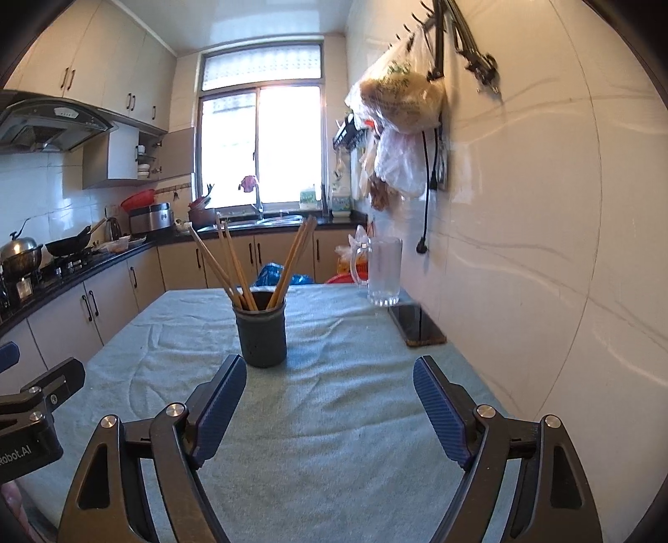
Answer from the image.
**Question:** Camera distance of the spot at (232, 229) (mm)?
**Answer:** 1502mm

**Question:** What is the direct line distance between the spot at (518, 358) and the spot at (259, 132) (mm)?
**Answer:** 2273mm

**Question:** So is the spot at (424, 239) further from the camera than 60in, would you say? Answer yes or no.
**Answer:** No

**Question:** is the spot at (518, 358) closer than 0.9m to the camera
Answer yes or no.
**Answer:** Yes

